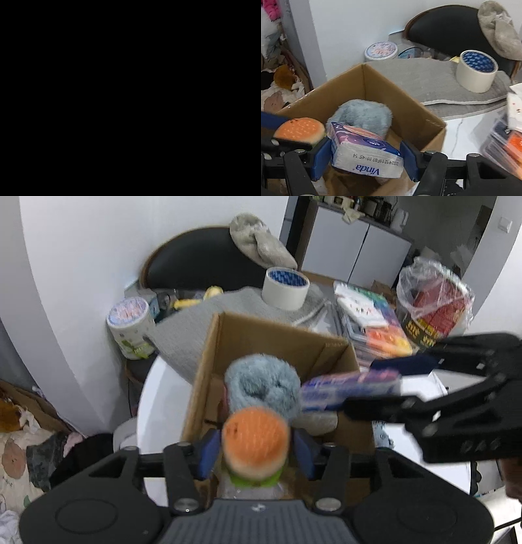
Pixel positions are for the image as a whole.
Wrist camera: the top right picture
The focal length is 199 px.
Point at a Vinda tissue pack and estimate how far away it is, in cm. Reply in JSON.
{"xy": [363, 153], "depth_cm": 12.1}
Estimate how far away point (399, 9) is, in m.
0.792
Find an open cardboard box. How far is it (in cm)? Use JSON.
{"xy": [398, 91], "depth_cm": 25.3}
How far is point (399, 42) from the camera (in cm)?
87.2
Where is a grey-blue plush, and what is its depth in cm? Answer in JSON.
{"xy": [360, 113], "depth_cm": 25.2}
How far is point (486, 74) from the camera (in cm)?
32.9
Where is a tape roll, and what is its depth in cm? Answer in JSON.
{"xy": [478, 70], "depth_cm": 34.5}
